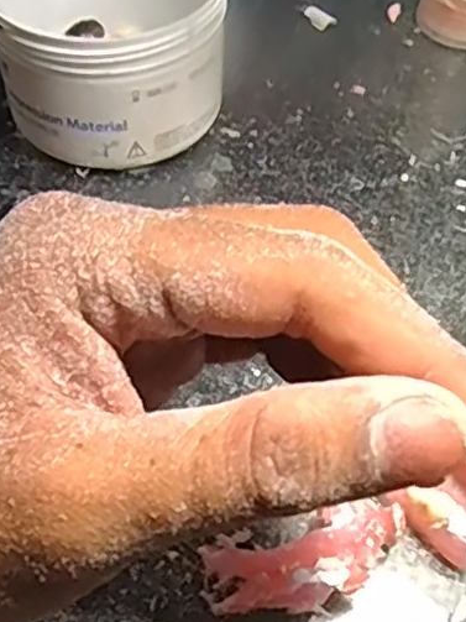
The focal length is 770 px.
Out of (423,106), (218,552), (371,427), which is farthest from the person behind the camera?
(423,106)

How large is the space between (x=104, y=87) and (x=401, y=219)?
0.123 meters

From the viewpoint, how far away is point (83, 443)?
0.414ft

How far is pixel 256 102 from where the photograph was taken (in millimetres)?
346

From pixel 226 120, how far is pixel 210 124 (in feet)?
0.036

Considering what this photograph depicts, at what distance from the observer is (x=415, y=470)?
11.9 centimetres

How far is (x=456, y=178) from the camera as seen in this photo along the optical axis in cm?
32.1

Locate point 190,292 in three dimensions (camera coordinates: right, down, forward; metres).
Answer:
(-0.007, -0.003, 0.128)

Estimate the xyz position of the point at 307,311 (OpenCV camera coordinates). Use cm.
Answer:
(1.2, 0.0, 12.7)

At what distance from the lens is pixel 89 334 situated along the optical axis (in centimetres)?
13.2

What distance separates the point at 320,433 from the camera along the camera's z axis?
0.118m

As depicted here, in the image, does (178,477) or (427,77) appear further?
(427,77)

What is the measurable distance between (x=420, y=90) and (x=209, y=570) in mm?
243

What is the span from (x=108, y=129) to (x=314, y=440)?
209 millimetres

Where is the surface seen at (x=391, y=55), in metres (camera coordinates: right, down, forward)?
(0.075, -0.121, 0.373)

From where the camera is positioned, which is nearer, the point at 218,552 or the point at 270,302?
the point at 270,302

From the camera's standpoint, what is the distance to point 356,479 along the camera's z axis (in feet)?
0.393

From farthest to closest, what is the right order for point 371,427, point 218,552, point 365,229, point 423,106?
point 423,106 > point 365,229 > point 218,552 > point 371,427

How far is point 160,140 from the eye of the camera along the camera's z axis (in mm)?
308

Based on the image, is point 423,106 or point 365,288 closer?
point 365,288

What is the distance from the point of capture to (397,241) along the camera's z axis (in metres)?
0.299

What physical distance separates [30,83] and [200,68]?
6.4cm

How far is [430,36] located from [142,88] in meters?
0.167
